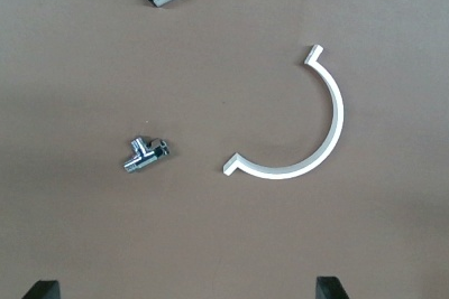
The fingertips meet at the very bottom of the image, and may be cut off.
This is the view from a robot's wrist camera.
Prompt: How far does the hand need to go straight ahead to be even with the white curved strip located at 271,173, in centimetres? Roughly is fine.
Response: 39 cm forward.

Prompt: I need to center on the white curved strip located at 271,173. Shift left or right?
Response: I'm going with right.

